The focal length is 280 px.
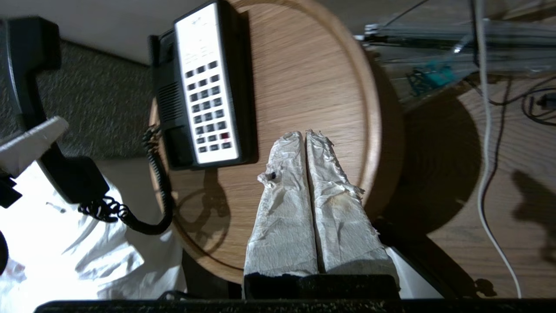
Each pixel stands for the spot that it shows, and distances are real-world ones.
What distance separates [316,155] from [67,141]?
72.0cm

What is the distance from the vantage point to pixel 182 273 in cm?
88.0

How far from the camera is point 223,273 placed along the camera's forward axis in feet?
1.342

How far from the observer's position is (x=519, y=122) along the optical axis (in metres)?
0.675

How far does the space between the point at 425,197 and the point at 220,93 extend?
2.292 feet

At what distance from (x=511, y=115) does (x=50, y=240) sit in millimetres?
1137

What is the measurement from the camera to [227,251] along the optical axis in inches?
16.21

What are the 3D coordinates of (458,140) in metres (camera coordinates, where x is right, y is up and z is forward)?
(0.482, 0.047, 0.746)

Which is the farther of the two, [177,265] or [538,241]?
[177,265]

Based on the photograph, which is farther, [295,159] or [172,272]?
[172,272]

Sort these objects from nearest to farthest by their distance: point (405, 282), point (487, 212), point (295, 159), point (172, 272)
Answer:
point (295, 159)
point (405, 282)
point (487, 212)
point (172, 272)

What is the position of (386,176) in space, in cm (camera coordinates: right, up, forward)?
(12.7, -2.3, 33.0)

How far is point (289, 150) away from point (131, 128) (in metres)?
0.767

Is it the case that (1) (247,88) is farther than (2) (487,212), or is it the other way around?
(2) (487,212)

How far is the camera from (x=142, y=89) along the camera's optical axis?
2.581 ft

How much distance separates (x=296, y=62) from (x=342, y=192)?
27.6 centimetres

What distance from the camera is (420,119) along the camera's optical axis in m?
0.790

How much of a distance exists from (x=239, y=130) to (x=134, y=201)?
1.875 feet

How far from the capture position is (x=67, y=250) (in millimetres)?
635

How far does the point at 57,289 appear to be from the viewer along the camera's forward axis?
2.102 feet

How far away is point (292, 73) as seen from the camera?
34.1 centimetres

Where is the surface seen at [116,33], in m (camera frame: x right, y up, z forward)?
(-0.373, 0.283, 0.630)

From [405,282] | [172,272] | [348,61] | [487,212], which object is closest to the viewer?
[348,61]
